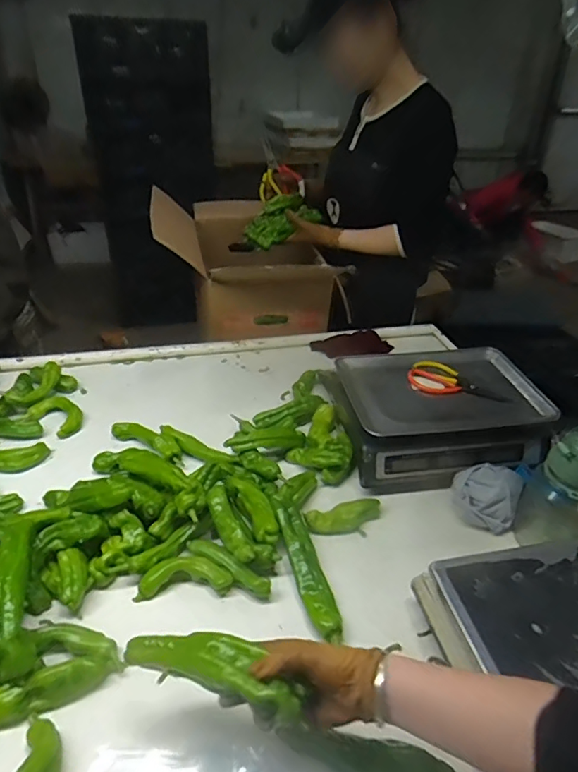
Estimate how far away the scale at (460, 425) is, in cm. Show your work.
Opposite edges: (344, 426), (560, 411)
Real size ≈ 39.2 cm
Size in the image = sqrt((560 - 344)^2 + (426 - 411)^2) = 217 px
Focal length ≈ 520 px
Depth = focal length * real size / size in the image = 520 * 39.2 / 217 = 93.9 cm
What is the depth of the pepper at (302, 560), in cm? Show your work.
Opposite edges: (279, 494), (336, 643)
Real size ≈ 22.2 cm
Size in the image = sqrt((336 - 279)^2 + (643 - 494)^2) = 160 px
Depth = focal length * real size / size in the image = 520 * 22.2 / 160 = 72.2 cm
